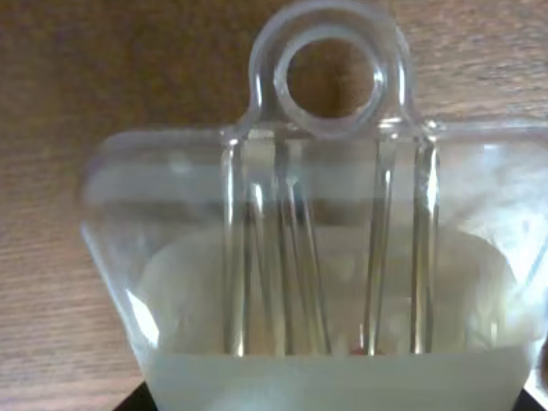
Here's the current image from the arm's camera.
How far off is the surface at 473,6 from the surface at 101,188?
Approximately 10.2 centimeters
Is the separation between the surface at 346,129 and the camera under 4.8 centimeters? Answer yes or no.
No
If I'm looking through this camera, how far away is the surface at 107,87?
Approximately 11.3 centimeters
